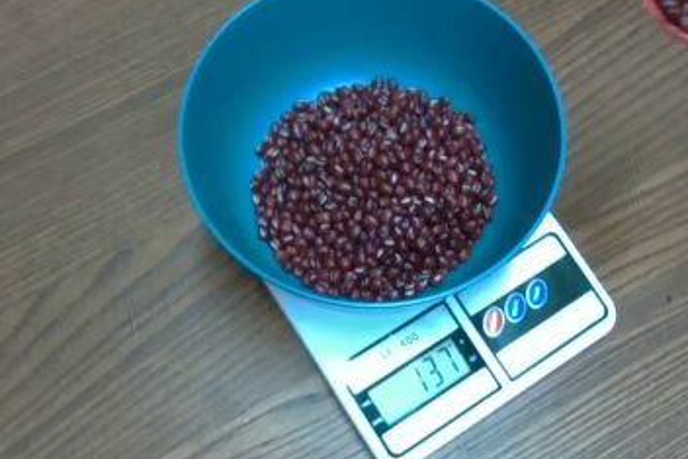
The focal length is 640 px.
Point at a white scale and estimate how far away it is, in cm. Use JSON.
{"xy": [425, 366], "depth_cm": 33.1}
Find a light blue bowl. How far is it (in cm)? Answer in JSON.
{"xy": [356, 24], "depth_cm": 32.1}
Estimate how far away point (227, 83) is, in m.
0.30
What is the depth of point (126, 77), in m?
0.40
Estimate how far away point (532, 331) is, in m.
0.34
